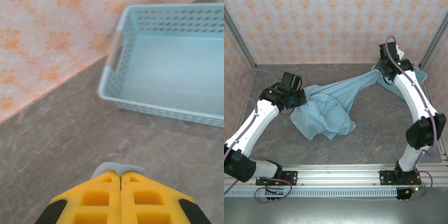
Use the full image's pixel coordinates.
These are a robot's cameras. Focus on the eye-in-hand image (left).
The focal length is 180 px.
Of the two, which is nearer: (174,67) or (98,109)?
(174,67)

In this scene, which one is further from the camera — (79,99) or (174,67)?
(79,99)

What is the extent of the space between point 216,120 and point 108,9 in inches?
11.52

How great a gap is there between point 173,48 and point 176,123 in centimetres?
16.7

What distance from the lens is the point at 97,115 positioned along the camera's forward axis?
410 mm

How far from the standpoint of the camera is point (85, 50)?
430 millimetres

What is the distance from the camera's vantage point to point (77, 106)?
43.5 centimetres

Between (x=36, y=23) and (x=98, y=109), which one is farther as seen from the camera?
(x=98, y=109)

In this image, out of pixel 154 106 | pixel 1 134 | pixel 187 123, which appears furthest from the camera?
pixel 1 134

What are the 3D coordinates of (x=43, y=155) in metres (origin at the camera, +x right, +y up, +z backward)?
(-0.154, -0.100, -0.424)

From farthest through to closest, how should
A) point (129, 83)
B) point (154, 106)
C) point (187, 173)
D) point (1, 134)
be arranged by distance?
point (1, 134)
point (129, 83)
point (187, 173)
point (154, 106)

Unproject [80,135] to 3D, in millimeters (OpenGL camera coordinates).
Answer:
(-70, -53, -410)

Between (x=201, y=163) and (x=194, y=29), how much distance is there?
269 mm

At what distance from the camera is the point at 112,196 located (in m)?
0.066

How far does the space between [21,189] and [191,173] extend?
1.192 ft

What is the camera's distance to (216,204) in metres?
0.292

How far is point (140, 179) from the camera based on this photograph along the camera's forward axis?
79 mm

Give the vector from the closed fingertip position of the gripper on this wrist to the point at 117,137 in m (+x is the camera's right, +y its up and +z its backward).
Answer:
(0.006, -0.018, -0.288)

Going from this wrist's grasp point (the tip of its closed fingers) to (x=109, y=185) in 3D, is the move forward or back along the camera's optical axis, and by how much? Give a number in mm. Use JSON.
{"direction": "back", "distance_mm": 20}

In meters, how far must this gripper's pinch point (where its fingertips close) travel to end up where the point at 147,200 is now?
0.024

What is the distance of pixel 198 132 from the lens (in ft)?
1.091

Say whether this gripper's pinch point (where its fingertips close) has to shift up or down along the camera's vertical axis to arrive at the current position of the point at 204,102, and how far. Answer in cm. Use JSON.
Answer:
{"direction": "up", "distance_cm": 5.3}

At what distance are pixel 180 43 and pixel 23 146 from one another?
439 mm

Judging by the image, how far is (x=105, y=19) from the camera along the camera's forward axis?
381 mm

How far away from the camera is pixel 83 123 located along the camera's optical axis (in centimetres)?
41.7

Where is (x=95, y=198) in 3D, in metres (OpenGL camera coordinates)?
(-0.006, -0.034, -0.072)

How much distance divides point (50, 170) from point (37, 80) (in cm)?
21.1
